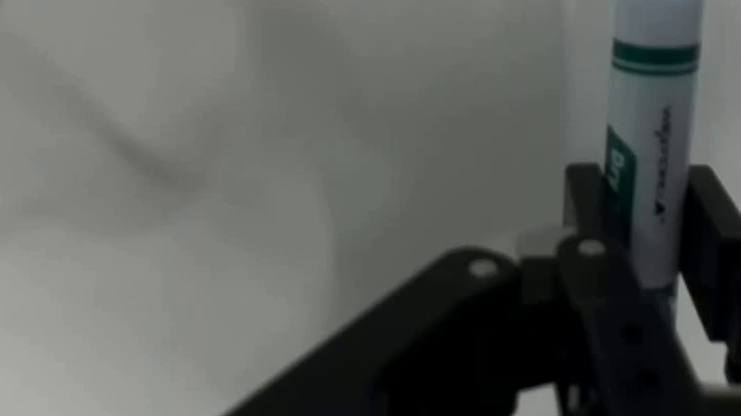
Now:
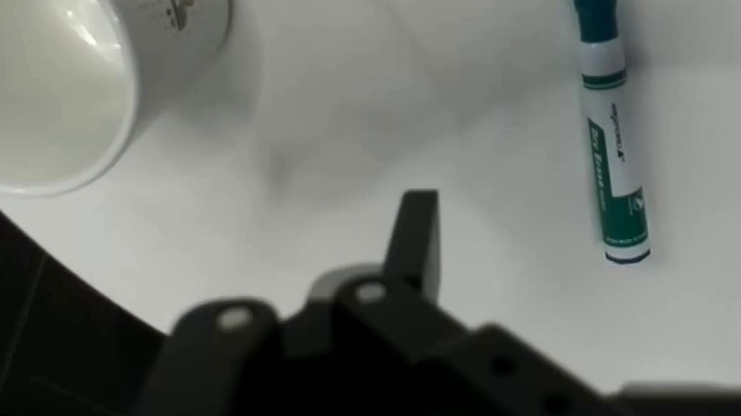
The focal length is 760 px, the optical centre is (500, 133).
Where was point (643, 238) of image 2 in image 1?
hidden
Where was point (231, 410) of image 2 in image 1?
on the gripper
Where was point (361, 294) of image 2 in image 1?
on the gripper
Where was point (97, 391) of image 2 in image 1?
out of view
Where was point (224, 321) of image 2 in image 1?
on the gripper
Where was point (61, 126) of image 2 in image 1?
out of view
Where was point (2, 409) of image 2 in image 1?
out of view
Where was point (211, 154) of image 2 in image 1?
out of view
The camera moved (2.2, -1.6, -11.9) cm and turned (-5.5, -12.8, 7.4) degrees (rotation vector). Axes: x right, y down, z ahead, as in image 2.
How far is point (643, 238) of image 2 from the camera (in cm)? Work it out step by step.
Match in image 1: hidden, so can't triangulate
Depth by eye ≈ 31.9 cm
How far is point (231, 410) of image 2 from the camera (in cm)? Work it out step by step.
Match in image 1: it moves with the camera, so can't triangulate
Depth by eye ≈ 8.9 cm
